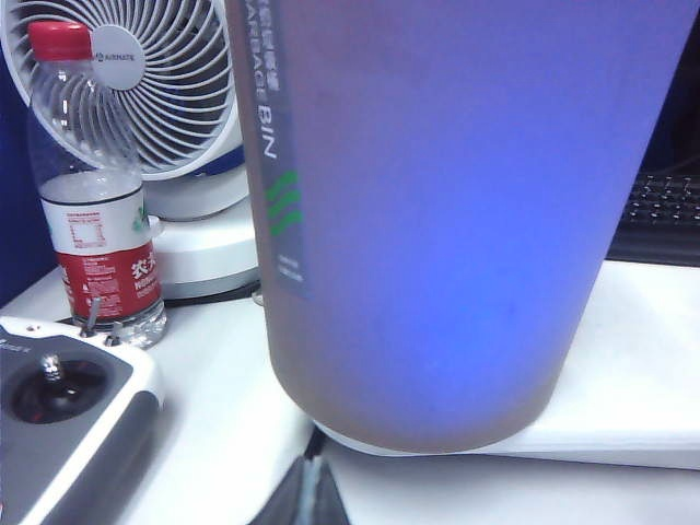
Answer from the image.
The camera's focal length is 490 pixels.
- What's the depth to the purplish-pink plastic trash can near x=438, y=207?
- 0.166 meters.
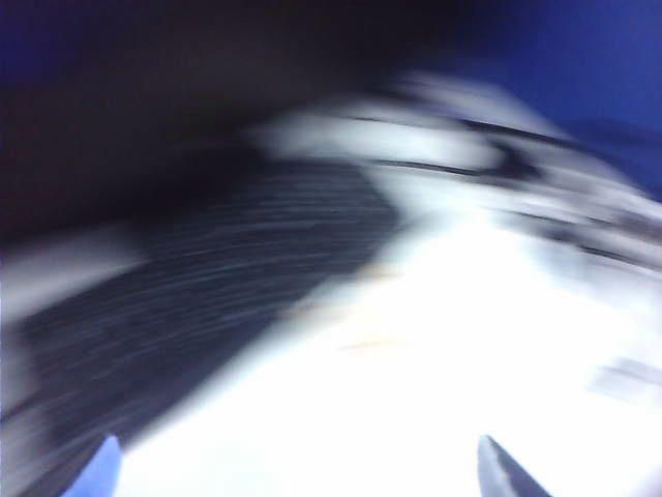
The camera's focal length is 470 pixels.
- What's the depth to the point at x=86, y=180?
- 0.422 meters.
